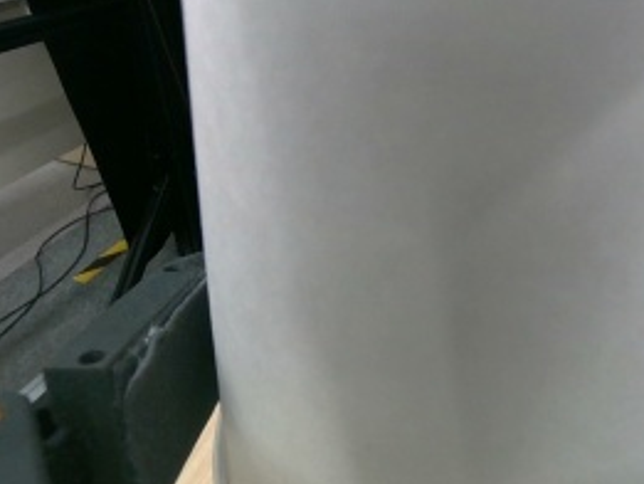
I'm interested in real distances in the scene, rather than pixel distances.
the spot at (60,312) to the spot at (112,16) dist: 0.8 m
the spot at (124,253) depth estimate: 1.8 m
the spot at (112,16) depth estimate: 1.2 m
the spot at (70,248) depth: 1.8 m
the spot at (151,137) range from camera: 1.4 m
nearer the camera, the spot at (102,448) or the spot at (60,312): the spot at (102,448)
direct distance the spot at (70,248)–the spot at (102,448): 1.8 m
